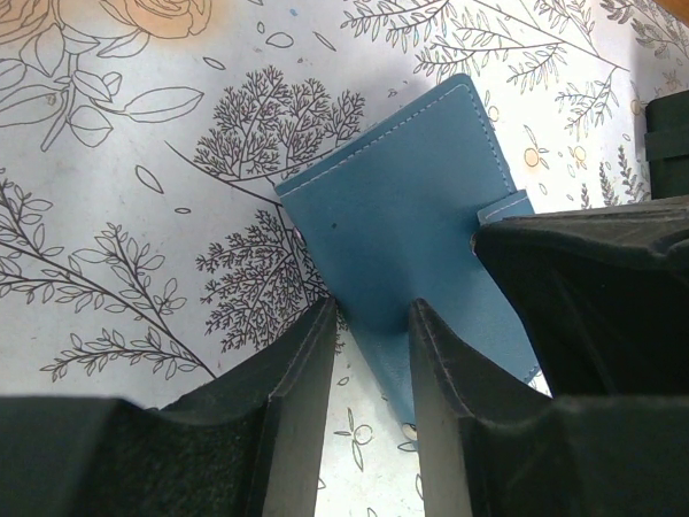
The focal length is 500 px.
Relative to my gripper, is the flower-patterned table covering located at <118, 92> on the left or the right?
left
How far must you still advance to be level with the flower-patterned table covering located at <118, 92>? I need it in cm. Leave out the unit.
2.6
